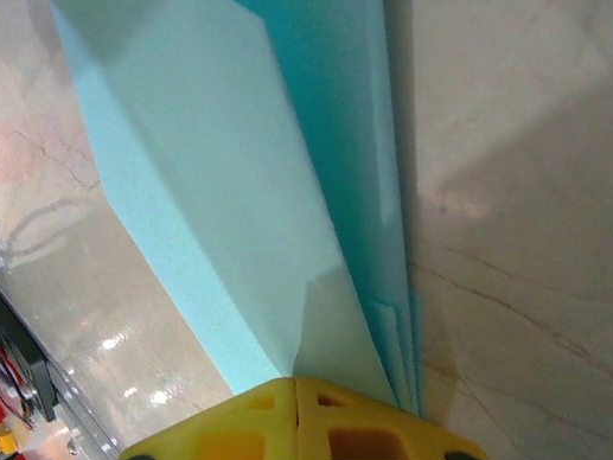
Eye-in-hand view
Of the point at (x=320, y=228) and the point at (x=180, y=312), the one with the larger depth is the point at (x=180, y=312).
From the viewpoint of this photo, the paper plane located at (x=274, y=180) is 0.075 m away.
Seen from the camera, the point at (x=134, y=337) lies at a depth of 0.155 m.
The depth of the point at (x=344, y=378) is 0.081 m.
The distance between the camera and the point at (x=212, y=419) comes out to 0.073 m.
The distance from the camera to the point at (x=159, y=12) is 0.079 m.
Going straight from the point at (x=159, y=12) to the paper plane located at (x=274, y=180) covers 0.036 m.
From the point at (x=344, y=378) to the point at (x=134, y=337) it is 0.099 m.
